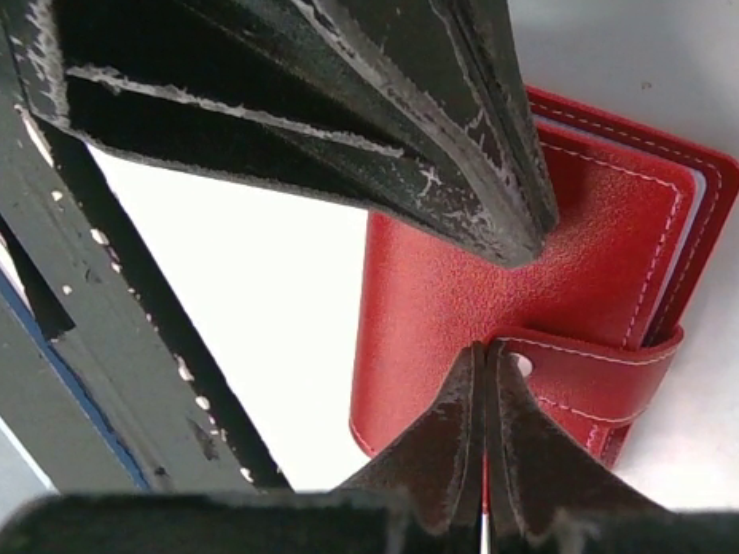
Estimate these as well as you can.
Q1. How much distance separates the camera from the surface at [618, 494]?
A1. approx. 69 mm

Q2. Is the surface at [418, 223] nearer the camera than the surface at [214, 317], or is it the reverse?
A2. the surface at [418, 223]

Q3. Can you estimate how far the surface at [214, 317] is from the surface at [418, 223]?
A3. approx. 128 mm

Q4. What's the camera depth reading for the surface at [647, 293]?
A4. approx. 128 mm

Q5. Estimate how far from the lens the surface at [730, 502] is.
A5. approx. 173 mm

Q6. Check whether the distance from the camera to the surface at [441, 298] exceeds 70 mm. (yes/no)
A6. yes

